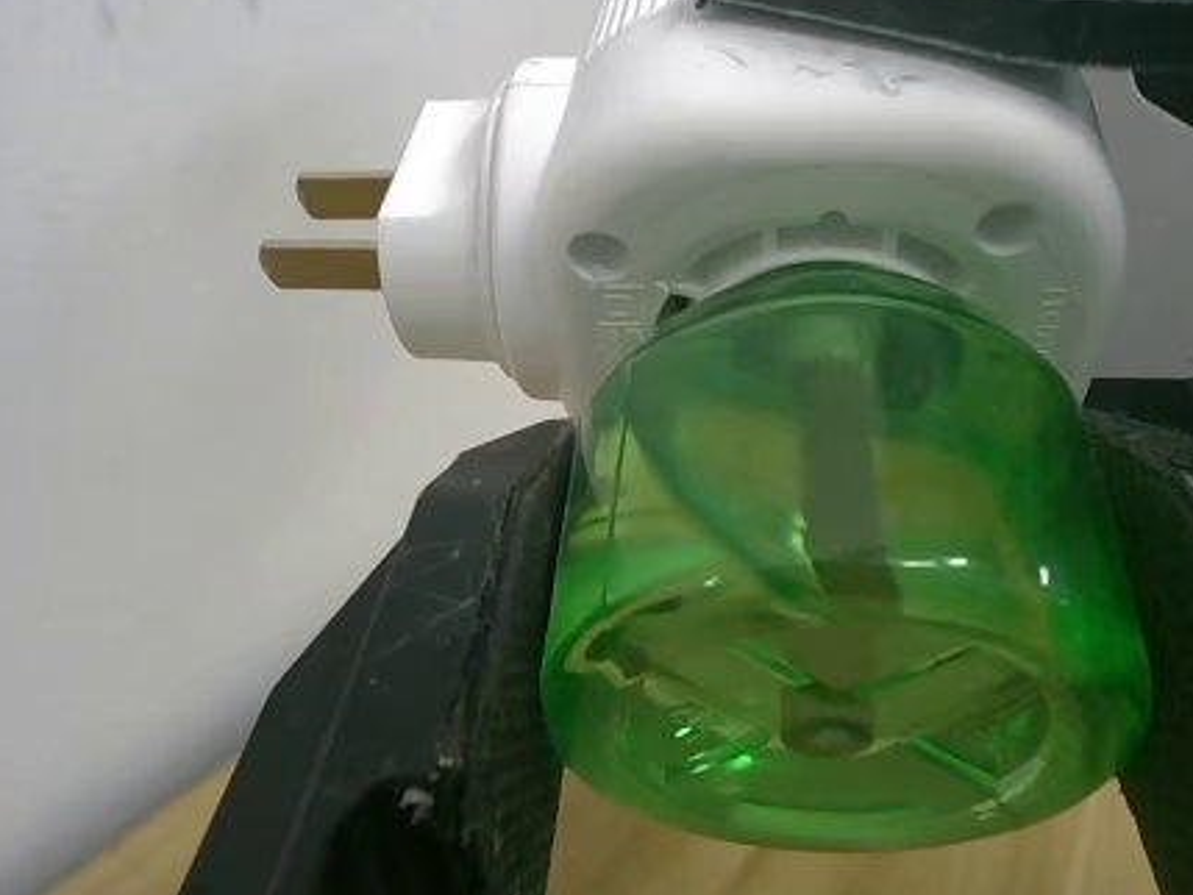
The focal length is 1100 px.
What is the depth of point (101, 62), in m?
0.195
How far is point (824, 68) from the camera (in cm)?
8.8
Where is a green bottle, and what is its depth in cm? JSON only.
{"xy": [846, 626], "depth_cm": 7.0}
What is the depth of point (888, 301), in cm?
8.2
